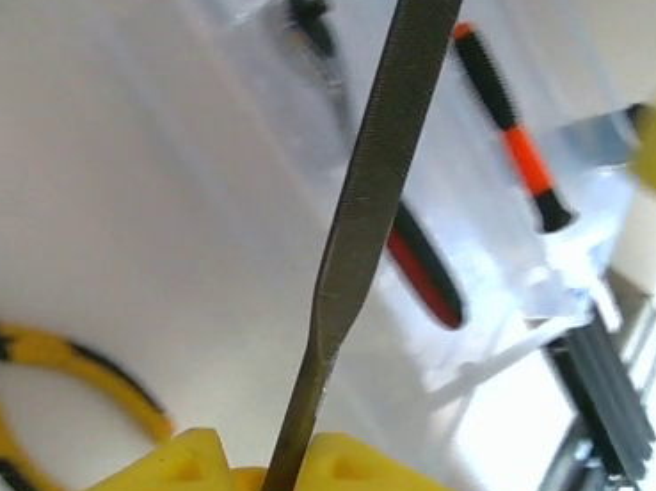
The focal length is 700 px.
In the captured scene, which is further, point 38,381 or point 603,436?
point 603,436

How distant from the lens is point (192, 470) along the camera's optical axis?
8.1 centimetres

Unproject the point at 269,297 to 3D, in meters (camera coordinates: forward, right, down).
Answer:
(0.338, -0.029, 0.025)

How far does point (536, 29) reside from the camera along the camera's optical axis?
2.022ft

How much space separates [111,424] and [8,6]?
0.169m

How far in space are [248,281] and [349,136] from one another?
0.305 ft

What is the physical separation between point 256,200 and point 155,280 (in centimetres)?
7.3

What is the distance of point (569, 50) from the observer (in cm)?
61.1

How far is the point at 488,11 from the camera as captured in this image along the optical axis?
1.890 feet

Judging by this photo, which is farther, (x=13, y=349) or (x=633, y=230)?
(x=633, y=230)

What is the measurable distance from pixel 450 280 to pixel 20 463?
0.175 meters

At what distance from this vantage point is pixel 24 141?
257mm

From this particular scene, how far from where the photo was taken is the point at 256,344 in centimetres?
32.7

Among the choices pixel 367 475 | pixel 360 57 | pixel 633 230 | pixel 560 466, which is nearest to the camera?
pixel 367 475

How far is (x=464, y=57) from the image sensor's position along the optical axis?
0.281 meters

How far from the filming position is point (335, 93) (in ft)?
0.877

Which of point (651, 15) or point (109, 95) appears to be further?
point (651, 15)

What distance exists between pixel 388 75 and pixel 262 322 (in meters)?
0.264

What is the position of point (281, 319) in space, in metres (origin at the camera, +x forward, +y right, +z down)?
(0.343, -0.023, 0.036)

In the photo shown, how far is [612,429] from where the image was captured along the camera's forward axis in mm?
546

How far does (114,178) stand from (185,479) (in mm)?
224

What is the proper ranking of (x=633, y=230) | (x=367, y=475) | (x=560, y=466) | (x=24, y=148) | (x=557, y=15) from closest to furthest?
(x=367, y=475) < (x=24, y=148) < (x=560, y=466) < (x=557, y=15) < (x=633, y=230)

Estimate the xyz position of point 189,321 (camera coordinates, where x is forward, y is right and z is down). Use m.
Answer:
(0.302, -0.061, 0.033)
